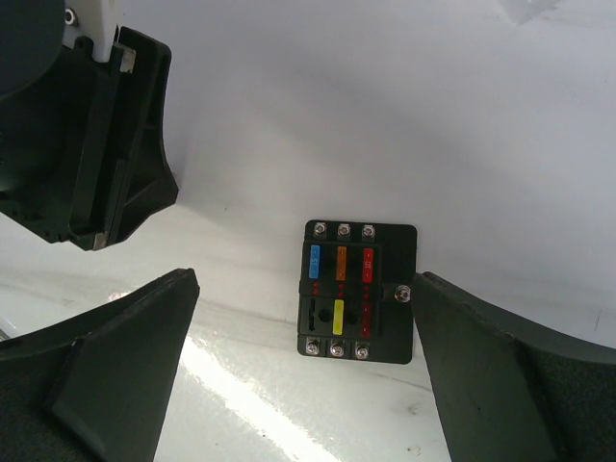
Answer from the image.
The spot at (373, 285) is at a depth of 21.8 cm.
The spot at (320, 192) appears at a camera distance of 24.7 cm.
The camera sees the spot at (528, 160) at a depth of 23.5 cm.
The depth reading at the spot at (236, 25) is 26.7 cm.
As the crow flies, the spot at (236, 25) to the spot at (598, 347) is 28.0 cm.
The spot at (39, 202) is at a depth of 15.7 cm.
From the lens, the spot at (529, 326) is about 8.9 cm away.
